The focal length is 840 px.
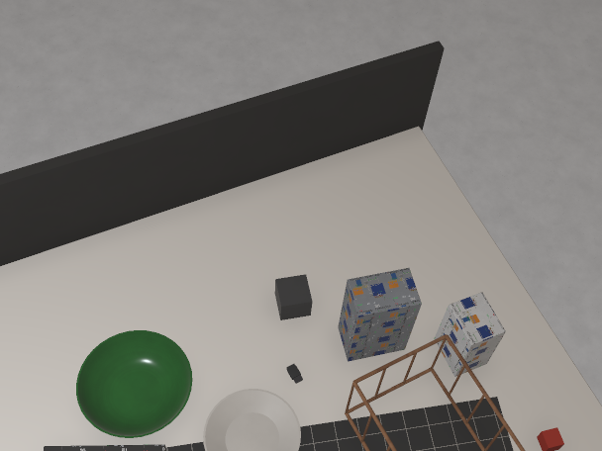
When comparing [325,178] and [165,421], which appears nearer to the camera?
[165,421]

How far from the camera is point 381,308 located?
126.9 cm

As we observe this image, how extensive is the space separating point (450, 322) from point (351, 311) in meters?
0.167

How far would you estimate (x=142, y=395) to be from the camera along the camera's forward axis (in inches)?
53.36

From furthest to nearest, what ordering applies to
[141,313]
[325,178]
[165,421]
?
[325,178] > [141,313] > [165,421]

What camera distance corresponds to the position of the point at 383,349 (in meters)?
1.398

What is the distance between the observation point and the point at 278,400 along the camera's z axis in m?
1.342

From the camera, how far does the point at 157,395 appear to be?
4.450ft

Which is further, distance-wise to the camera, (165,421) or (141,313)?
(141,313)

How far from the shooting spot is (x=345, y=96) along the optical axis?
58.82 inches

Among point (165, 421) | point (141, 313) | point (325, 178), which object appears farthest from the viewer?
point (325, 178)

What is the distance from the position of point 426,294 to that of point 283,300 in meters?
0.261

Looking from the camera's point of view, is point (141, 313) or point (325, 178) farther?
point (325, 178)

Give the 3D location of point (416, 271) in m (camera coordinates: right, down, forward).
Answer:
(0.206, 0.082, 1.504)

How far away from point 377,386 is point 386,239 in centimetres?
28.4

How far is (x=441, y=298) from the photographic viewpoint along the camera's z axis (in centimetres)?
147.7

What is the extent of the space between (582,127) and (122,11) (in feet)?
4.849

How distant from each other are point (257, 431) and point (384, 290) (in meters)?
0.301

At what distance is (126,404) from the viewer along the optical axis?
1.346 m

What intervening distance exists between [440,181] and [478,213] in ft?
2.527

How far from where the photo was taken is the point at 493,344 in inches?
52.60

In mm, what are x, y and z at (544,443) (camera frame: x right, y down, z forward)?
(385, 346, 1326)

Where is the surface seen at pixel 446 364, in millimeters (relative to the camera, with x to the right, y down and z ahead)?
(243, 234, 1411)
